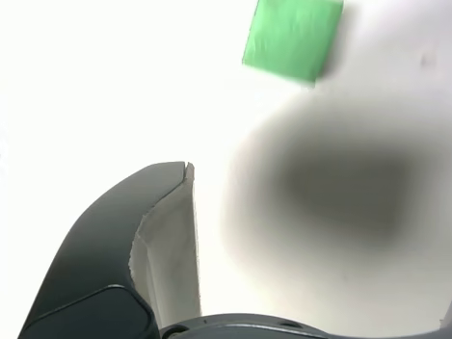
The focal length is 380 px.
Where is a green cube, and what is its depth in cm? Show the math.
Pixel: (294, 26)
Opposite edges: (251, 22), (332, 42)
Span in pixels = sqrt((332 - 251)^2 + (42 - 22)^2) = 83 px
Physical span ≈ 4.0 cm
Distance = focal length * physical span / span in pixels = 380 * 4.0 / 83 = 18.3 cm
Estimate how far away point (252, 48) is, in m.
0.19
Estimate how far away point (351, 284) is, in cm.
26.8
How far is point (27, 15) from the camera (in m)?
0.25
